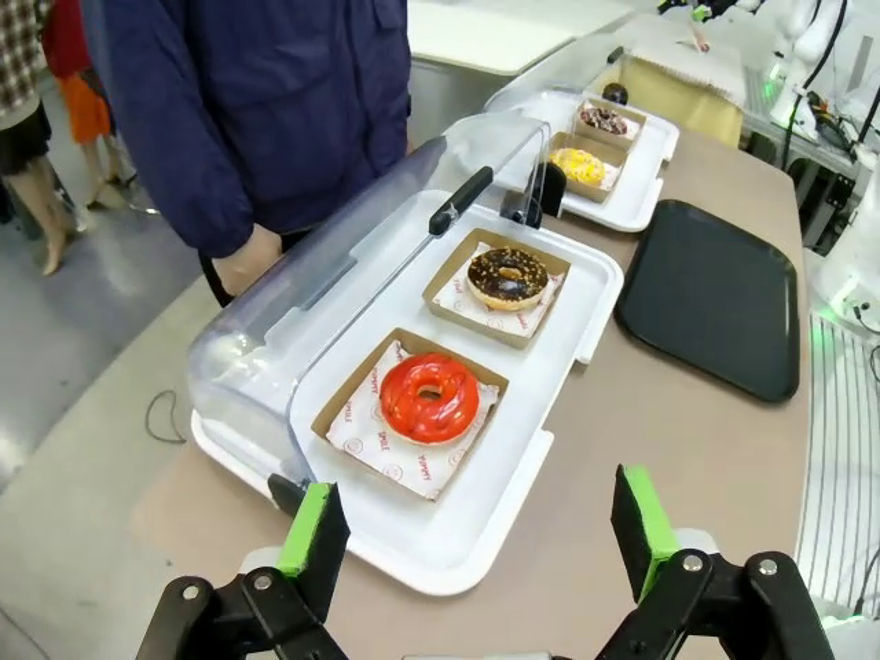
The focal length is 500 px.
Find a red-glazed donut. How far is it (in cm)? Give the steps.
Position in the image: (429, 395)
Edge pixels: (382, 403), (478, 394)
Size in pixels = sqrt((478 - 382)^2 + (403 - 394)^2) = 96 px
Physical size ≈ 8.9 cm
Distance from the camera = focal length * physical size / size in pixels = 500 * 8.9 / 96 = 46.4 cm
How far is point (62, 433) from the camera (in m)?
1.325
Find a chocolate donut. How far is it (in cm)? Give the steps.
Position in the image: (505, 275)
Edge pixels: (468, 279), (547, 279)
Size in pixels = 547 - 468 = 79 px
Physical size ≈ 9.2 cm
Distance from the camera = focal length * physical size / size in pixels = 500 * 9.2 / 79 = 58.2 cm
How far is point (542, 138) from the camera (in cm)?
50.8
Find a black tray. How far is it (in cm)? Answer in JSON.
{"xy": [710, 292], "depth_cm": 62.0}
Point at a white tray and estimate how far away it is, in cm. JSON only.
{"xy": [437, 546], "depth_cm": 39.8}
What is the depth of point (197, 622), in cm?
8.0
